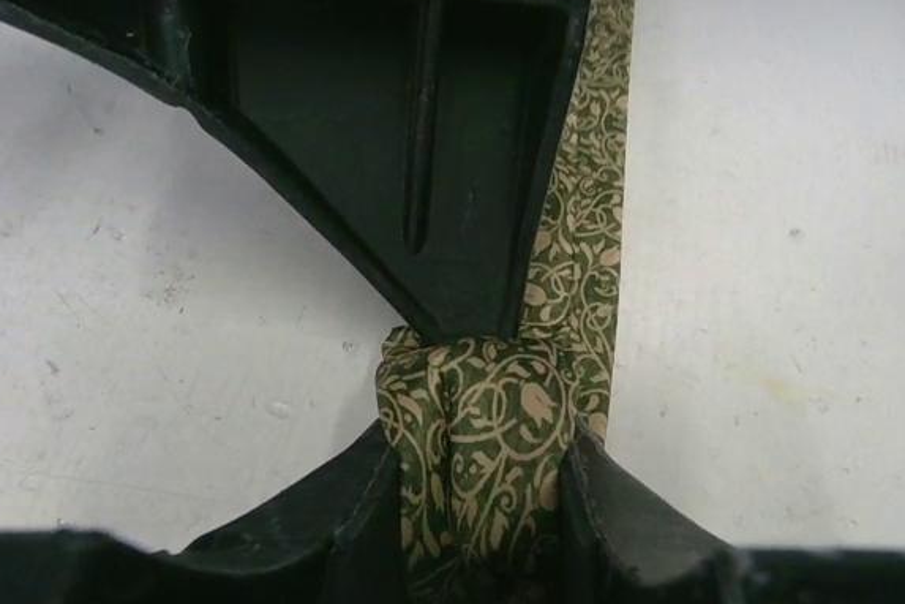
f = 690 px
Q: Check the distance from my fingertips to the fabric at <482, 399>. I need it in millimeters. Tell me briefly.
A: The fabric at <482, 399> sits 26 mm from the gripper's fingertips.
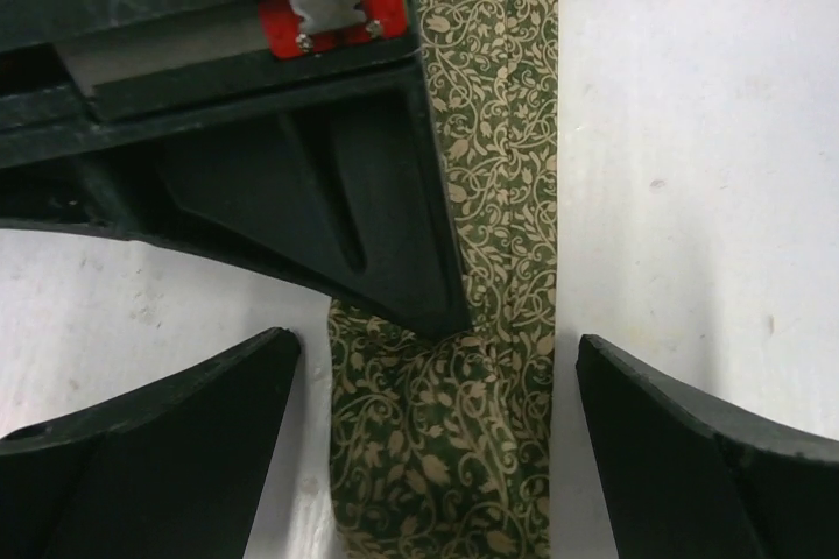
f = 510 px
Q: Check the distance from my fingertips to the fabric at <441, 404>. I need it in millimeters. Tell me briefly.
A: The fabric at <441, 404> sits 27 mm from the gripper's fingertips.
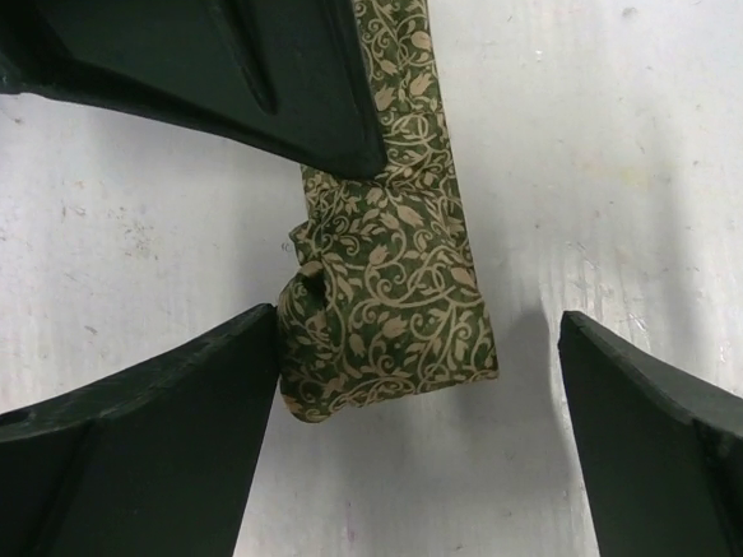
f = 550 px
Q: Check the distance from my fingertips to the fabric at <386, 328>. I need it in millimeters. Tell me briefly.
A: The fabric at <386, 328> sits 20 mm from the gripper's fingertips.
